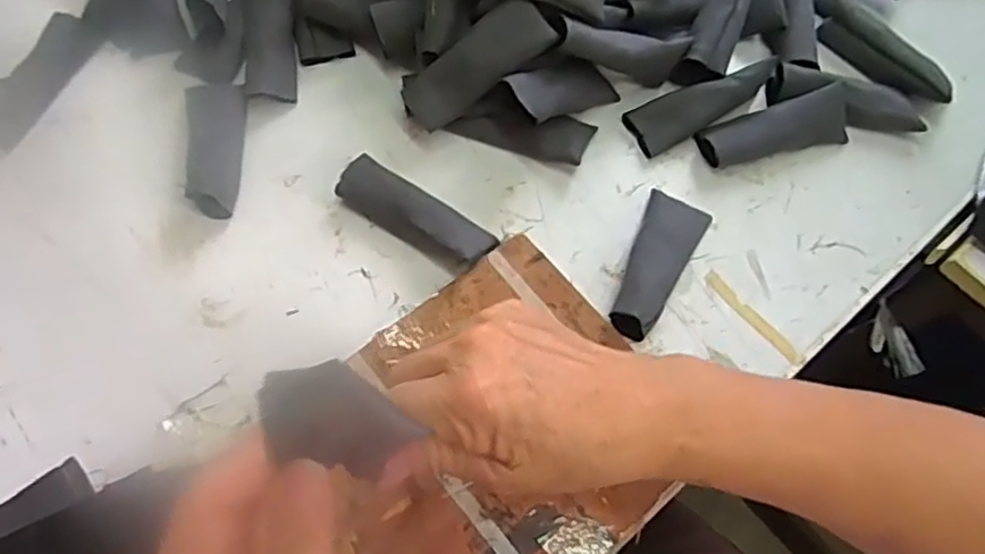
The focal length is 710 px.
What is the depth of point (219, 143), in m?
0.461
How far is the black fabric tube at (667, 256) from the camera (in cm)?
45.0
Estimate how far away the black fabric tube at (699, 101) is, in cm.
49.5
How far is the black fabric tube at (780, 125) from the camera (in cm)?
48.9
